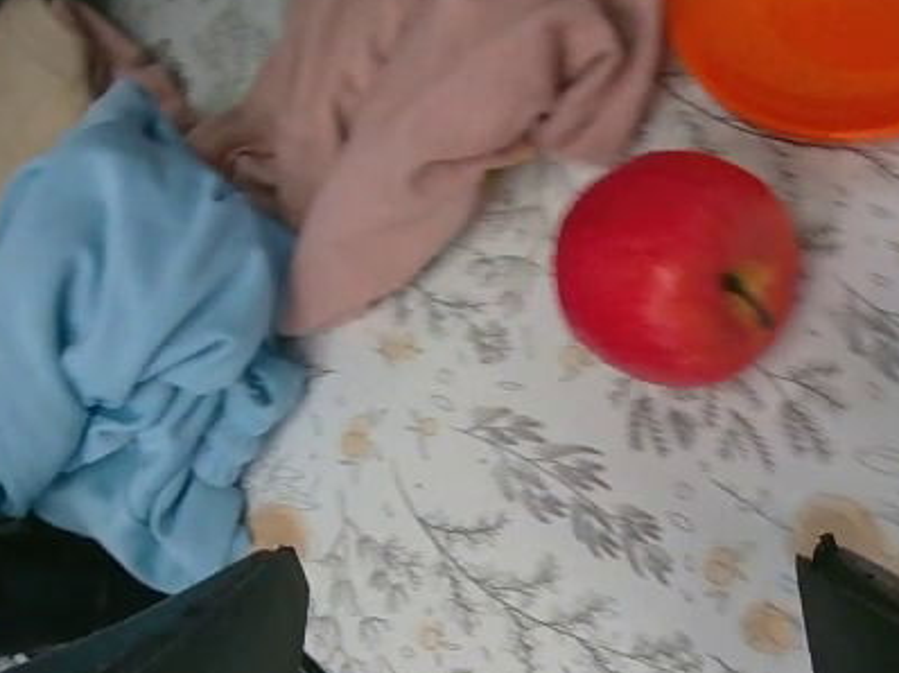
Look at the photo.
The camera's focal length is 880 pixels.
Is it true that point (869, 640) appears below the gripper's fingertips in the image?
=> yes
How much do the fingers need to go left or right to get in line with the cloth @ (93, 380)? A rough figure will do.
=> 0.19 m left
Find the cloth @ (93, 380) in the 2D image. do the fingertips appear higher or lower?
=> lower
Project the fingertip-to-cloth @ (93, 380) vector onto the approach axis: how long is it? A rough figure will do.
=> 0.17 m
